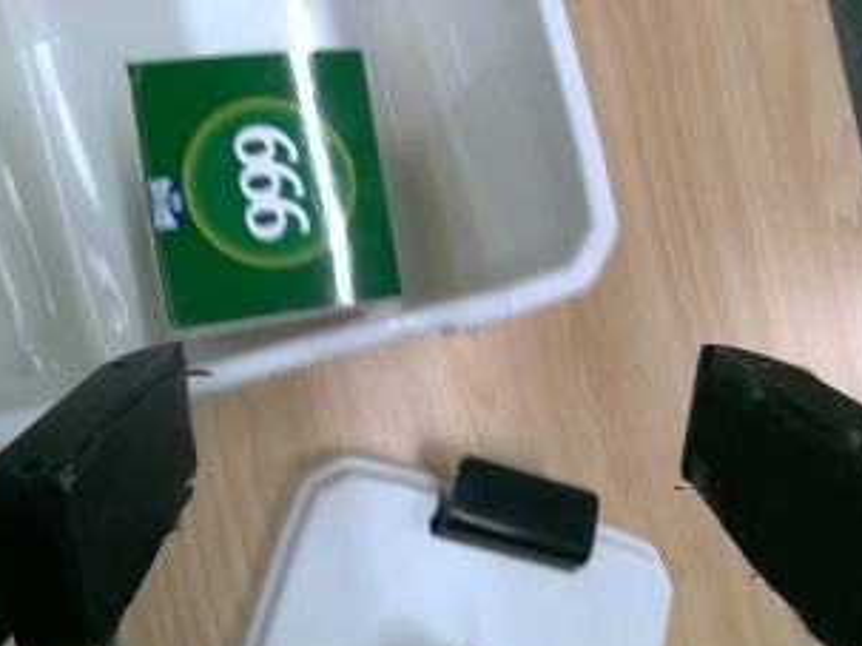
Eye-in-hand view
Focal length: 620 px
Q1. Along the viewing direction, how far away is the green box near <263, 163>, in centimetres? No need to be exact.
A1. Roughly 20 centimetres from the viewpoint.

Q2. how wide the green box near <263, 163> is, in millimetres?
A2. 75 millimetres or so.

